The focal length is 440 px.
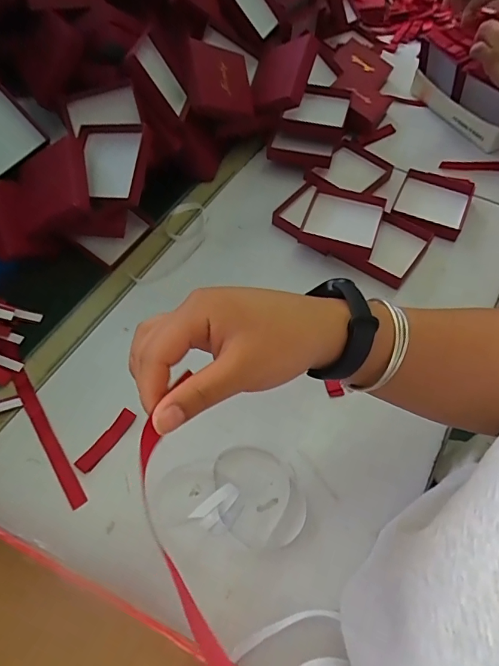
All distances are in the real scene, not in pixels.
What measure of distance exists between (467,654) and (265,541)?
229 millimetres

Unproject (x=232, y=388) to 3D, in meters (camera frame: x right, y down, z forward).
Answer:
(-0.009, 0.029, 0.231)

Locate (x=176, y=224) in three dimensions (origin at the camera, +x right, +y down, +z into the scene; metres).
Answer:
(-0.099, -0.147, 0.604)

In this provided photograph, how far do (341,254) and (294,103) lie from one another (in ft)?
0.717

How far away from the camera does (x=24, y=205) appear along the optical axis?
1.695 ft

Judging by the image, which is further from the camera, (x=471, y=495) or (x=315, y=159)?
(x=315, y=159)

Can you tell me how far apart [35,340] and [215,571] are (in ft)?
1.085

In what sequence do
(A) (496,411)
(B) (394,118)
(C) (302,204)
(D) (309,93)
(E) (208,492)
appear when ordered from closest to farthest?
1. (A) (496,411)
2. (E) (208,492)
3. (C) (302,204)
4. (D) (309,93)
5. (B) (394,118)

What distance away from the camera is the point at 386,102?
2.415 feet

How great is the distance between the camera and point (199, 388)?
22.4 centimetres

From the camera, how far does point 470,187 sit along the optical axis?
631 millimetres

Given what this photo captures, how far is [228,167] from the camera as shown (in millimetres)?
664

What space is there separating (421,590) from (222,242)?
46.4 cm

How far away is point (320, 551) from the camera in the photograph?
0.396 m

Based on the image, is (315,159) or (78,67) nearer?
(78,67)

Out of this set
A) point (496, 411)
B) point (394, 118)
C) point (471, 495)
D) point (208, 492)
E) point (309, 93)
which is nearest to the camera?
point (471, 495)

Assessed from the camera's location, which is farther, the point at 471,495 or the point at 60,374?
the point at 60,374

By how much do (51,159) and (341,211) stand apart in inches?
14.55

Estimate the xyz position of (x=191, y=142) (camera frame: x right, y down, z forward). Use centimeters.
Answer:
(-7.9, -25.6, 59.8)

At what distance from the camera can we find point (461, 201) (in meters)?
0.631

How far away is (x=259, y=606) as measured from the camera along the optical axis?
372 mm

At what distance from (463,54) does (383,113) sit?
5.21 inches

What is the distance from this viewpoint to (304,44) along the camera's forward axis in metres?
0.584
